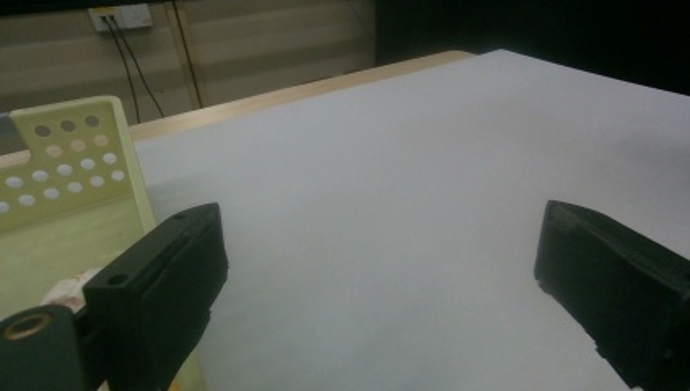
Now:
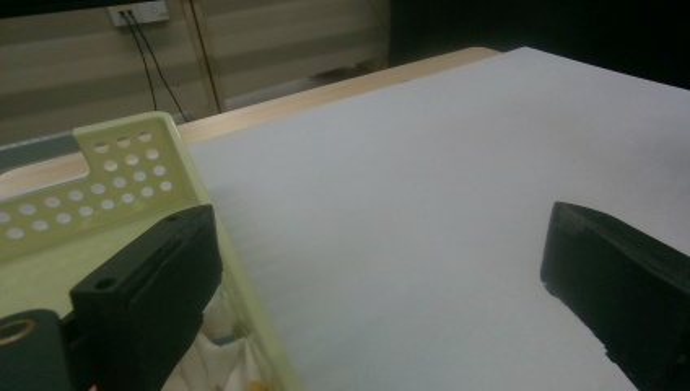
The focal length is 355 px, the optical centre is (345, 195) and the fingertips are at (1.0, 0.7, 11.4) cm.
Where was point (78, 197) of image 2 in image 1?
[18, 185]
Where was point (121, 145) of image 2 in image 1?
[66, 130]
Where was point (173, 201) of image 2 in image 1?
[125, 191]
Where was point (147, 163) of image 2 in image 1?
[95, 150]
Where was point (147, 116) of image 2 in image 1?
[94, 100]
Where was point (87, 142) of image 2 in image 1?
[26, 125]
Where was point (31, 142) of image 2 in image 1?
out of view
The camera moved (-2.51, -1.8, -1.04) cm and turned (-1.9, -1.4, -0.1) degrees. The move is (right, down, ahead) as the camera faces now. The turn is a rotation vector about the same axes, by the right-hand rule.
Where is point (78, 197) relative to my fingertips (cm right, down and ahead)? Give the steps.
Same point in image 1: (18, 185)
Lens distortion: small
With the camera's turn undone = (18, 185) rotated by (1.9, 1.4, 0.1) degrees = (33, 173)
Parallax in x = 33 − 78 = -45 px
Pixels from centre = 33 − 345 = -312 px
Depth = (focal length × move right − pixels from centre × move ahead) / parallax = (355 × (-2.51) − (-312) × (-1.04)) / (-45) = (-891.05 − 324.48) / (-45) = -1215.53 / (-45) = 27.0 cm
Right of the camera ≈ -20.5 cm
Down from the camera ≈ 0.2 cm
Offset = (right, down, depth) − fingertips = (-20.5, 0.2, 27.0) − (1.0, 0.7, 11.4) = (-21.5, -0.5, 15.6) cm
If I closed now, would that point be between the fingertips? no
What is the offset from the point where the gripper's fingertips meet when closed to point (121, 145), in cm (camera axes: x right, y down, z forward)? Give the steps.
Same point in image 1: (66, 130)
Lens distortion: small
With the camera's turn undone = (66, 130) rotated by (1.9, 1.4, 0.1) degrees = (78, 119)
Parallax in x = 78 − 121 = -43 px
Pixels from centre = 78 − 345 = -267 px
Depth = (focal length × move right − pixels from centre × move ahead) / parallax = (355 × (-2.51) − (-267) × (-1.04)) / (-43) = (-891.05 − 277.68) / (-43) = -1168.73 / (-43) = 27.2 cm
Right of the camera ≈ -17.4 cm
Down from the camera ≈ -3.9 cm
Offset = (right, down, depth) − fingertips = (-17.4, -3.9, 27.2) − (1.0, 0.7, 11.4) = (-18.4, -4.6, 15.8) cm
If I closed now, would that point be between the fingertips? no
